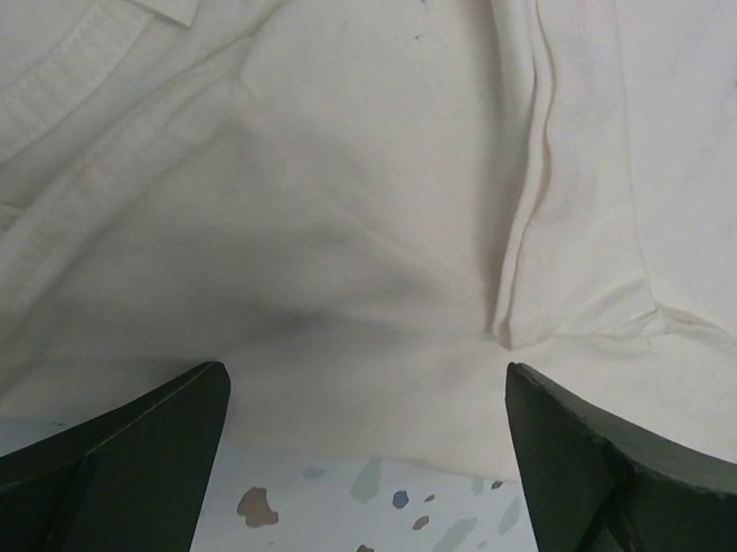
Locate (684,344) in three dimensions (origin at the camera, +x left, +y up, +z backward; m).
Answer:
(-0.177, -0.038, -0.273)

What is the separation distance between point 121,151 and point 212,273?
3.8 cm

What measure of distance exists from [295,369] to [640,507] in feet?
0.377

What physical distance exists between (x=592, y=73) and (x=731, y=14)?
0.318 ft

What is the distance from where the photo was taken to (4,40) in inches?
4.39

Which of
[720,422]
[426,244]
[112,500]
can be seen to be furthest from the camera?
[720,422]

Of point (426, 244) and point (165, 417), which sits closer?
point (165, 417)

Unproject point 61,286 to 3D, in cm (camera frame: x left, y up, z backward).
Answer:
(7.5, -0.3, -12.7)

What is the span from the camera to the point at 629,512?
0.234ft

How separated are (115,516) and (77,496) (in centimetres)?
1.3

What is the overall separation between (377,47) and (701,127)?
0.561ft

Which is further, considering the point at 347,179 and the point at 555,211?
the point at 555,211

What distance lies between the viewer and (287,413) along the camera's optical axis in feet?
0.554

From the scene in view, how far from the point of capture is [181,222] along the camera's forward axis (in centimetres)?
13.6

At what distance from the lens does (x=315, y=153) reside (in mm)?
148

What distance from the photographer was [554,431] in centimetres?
10.3

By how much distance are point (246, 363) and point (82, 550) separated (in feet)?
0.263

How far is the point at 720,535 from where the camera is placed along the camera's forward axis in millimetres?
52

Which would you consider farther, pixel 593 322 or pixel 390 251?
pixel 593 322

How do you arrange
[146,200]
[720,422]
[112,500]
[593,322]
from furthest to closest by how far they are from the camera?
1. [720,422]
2. [593,322]
3. [146,200]
4. [112,500]

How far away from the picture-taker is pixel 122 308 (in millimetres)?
135

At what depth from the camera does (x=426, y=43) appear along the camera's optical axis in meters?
0.154

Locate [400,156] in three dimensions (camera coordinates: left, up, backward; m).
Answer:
(-0.010, 0.037, -0.160)
